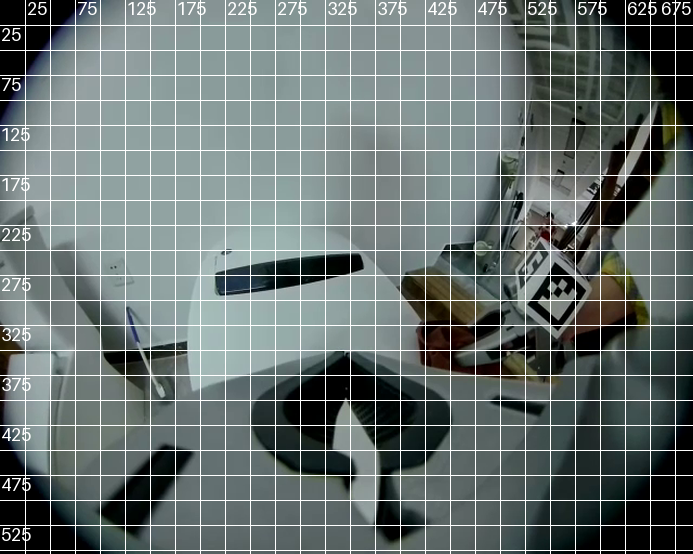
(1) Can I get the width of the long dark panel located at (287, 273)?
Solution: Close to 0.051 m.
